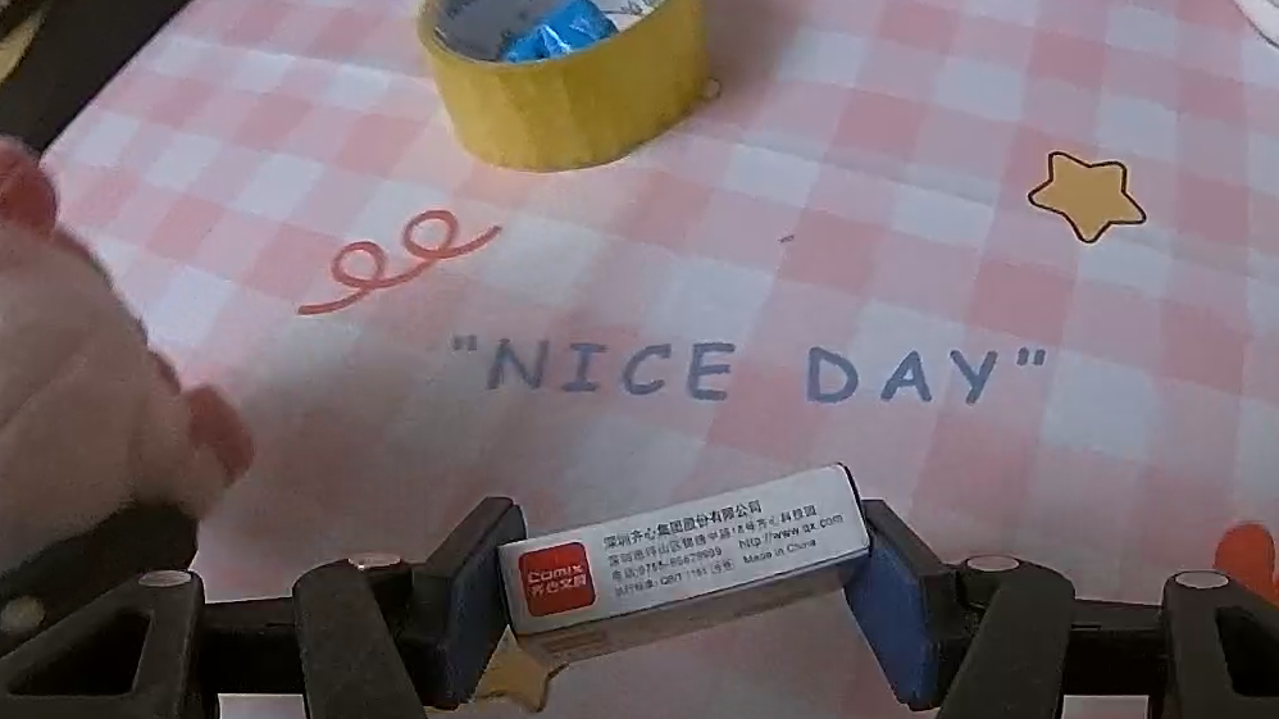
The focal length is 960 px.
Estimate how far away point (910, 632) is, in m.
0.103
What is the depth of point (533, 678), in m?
0.200
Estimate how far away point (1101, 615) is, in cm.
8.5
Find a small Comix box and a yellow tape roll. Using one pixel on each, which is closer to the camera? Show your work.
Small Comix box: pixel (688, 556), depth ≈ 12.2 cm
Yellow tape roll: pixel (567, 36), depth ≈ 27.0 cm
Depths: 12.2 < 27.0
Closer to the camera: small Comix box
